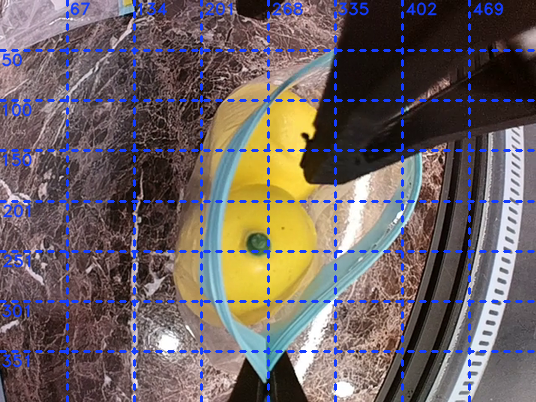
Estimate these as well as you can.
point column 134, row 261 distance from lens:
20 centimeters
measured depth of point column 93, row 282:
19 centimeters
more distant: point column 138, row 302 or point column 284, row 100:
point column 138, row 302
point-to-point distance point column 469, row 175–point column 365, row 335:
18 centimeters
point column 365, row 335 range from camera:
20 centimeters
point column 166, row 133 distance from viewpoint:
21 centimeters
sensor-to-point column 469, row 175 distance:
23 centimeters
